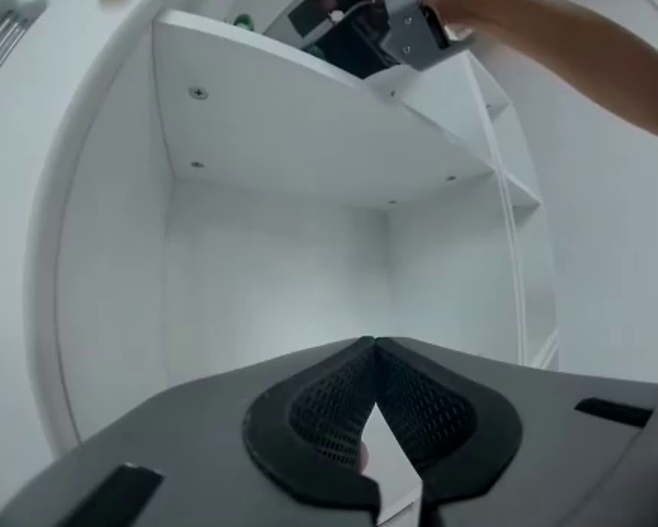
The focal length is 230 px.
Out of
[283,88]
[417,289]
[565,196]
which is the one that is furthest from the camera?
[565,196]

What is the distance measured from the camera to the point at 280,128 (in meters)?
0.188

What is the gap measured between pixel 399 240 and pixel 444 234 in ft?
0.352

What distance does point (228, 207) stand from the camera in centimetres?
32.3

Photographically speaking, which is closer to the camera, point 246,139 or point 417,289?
point 246,139

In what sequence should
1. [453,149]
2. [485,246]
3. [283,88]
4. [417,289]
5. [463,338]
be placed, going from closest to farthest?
[283,88] → [453,149] → [485,246] → [463,338] → [417,289]

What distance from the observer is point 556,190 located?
54.9 centimetres

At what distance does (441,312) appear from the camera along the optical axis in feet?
1.173

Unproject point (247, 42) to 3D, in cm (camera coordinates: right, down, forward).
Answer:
(-5.7, -13.1, 10.0)

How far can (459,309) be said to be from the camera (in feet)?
1.071

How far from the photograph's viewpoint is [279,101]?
0.152 metres

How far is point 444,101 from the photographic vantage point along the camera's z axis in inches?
12.46

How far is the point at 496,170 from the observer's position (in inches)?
10.05

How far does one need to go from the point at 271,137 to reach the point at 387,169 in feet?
0.496

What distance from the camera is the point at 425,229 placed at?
380mm

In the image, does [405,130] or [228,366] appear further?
[228,366]

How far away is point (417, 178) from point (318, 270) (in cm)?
21.8

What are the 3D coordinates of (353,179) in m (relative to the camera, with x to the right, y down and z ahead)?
(0.032, -0.118, 0.305)

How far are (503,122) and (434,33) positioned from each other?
1.821 feet

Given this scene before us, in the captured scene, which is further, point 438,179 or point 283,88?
point 438,179

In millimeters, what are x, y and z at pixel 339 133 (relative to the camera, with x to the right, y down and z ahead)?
(7, -124, 196)

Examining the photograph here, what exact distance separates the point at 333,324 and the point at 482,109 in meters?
0.452
